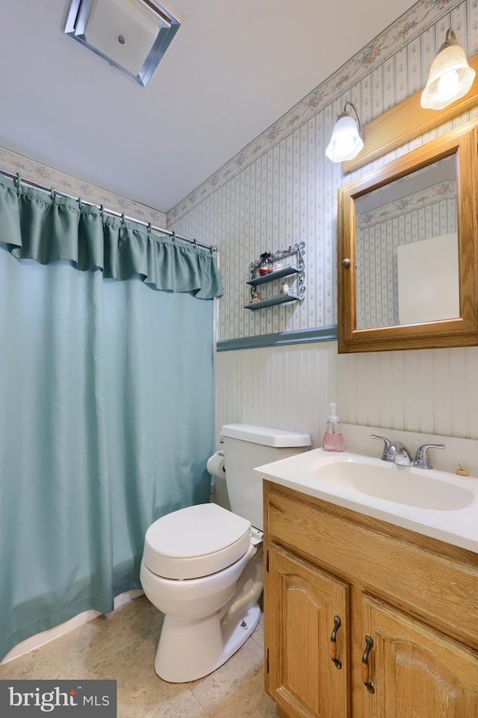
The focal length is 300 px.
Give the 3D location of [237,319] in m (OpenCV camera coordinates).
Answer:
(-0.01, -0.23, 1.76)

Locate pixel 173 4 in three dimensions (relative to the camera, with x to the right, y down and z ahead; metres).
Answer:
(-0.23, -1.24, 1.05)

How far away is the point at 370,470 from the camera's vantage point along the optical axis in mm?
1002

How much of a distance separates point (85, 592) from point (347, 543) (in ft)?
4.24

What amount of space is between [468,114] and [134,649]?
2.25 m

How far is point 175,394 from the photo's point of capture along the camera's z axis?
67.3 inches

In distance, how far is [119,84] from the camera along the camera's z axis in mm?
1336

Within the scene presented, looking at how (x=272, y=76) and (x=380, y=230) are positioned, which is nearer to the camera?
(x=380, y=230)

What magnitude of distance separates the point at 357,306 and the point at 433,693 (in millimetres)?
1016

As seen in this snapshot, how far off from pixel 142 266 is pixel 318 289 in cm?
88

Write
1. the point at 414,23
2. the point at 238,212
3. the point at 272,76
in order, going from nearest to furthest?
the point at 414,23
the point at 272,76
the point at 238,212

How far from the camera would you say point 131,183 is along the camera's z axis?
2.02 m

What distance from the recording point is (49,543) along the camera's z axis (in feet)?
4.20

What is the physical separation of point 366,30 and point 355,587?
6.07 ft

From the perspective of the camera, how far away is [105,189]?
2.09 m

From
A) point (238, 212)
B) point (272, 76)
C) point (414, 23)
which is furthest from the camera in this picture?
point (238, 212)

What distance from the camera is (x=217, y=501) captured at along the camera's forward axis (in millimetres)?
1824

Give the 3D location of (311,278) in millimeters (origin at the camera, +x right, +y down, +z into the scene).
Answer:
(326, -367, 1363)

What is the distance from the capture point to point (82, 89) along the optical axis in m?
1.37

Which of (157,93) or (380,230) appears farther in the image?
(157,93)

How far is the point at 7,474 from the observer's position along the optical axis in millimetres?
1197

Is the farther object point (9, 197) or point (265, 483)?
point (9, 197)

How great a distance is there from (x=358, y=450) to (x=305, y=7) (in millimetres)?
1608
